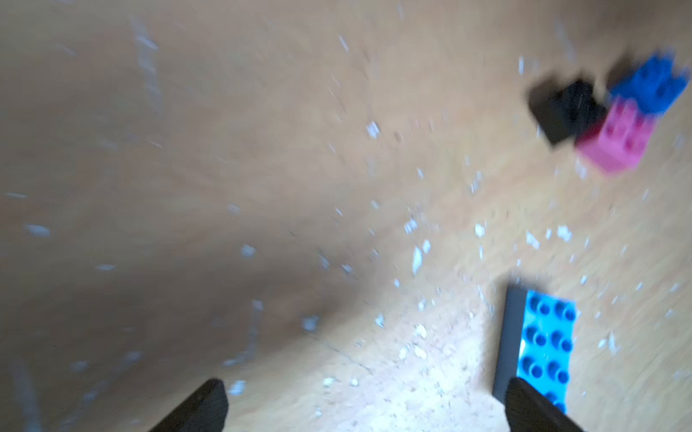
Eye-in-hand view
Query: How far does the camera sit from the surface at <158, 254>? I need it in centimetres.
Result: The depth is 16.0 cm.
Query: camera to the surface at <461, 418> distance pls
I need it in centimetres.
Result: The depth is 16.3 cm.
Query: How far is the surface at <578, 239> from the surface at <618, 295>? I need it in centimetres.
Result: They're about 4.6 cm apart.
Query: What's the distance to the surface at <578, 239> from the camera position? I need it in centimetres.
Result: The surface at <578, 239> sits about 18.7 cm away.
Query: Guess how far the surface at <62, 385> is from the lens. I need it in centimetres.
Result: Looks like 14.8 cm.
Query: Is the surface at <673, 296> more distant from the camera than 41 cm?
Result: No
